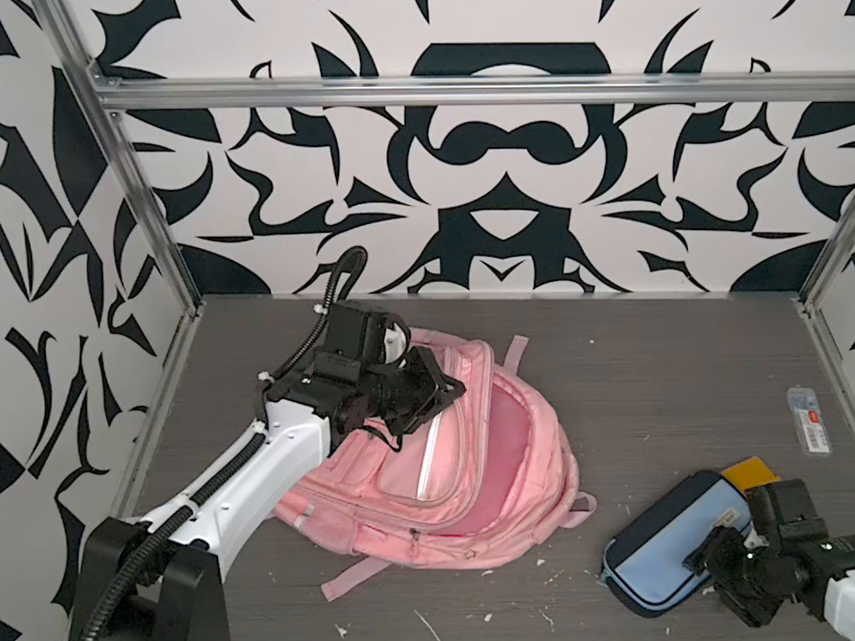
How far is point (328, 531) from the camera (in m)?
0.894
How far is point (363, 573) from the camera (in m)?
0.900
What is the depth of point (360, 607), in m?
0.868
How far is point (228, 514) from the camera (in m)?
0.491
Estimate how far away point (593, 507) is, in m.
0.952
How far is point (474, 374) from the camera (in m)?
0.858
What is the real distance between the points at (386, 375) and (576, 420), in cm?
40.7
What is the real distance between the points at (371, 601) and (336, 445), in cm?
35.0
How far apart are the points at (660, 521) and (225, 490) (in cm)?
62.3
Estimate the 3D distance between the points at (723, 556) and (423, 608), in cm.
38.8
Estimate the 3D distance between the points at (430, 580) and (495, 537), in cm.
11.5
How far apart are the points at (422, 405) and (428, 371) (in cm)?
4.1
